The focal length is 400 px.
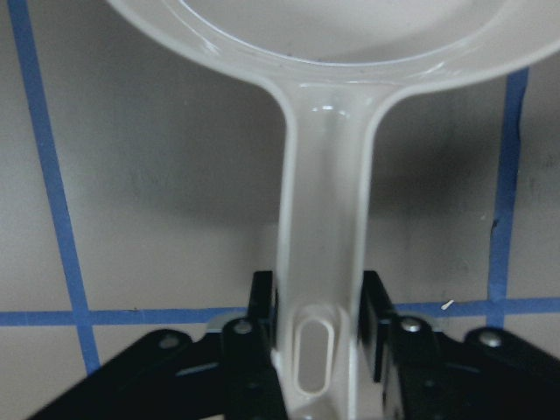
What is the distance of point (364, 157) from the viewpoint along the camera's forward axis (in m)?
0.151

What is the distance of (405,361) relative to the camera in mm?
94

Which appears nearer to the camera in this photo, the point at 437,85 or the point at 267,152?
the point at 437,85

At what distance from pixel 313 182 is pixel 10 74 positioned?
0.174 m

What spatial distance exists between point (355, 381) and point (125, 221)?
146mm

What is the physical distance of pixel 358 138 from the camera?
15.0cm

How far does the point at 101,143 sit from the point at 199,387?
0.519 feet

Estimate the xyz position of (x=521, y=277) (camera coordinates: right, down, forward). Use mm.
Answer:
(129, 37, 220)

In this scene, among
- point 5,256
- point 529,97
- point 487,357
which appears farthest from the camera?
point 5,256

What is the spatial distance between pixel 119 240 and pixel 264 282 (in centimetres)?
11.8

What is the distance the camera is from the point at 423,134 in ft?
0.679

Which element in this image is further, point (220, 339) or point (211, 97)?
point (211, 97)

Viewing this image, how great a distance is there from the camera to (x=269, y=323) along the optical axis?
0.121m

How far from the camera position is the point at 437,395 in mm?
83

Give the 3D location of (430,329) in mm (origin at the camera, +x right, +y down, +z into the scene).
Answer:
(39, 32, 107)

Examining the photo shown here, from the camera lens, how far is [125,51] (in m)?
0.205

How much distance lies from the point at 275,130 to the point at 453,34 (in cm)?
9.2

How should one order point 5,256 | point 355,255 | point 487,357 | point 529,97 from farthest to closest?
1. point 5,256
2. point 529,97
3. point 355,255
4. point 487,357

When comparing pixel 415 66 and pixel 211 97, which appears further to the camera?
pixel 211 97

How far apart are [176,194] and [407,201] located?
12.3 centimetres

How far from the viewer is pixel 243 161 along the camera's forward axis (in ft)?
0.700

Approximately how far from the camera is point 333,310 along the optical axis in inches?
6.04

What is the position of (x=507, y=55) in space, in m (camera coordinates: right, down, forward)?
(0.088, -0.060, 0.158)
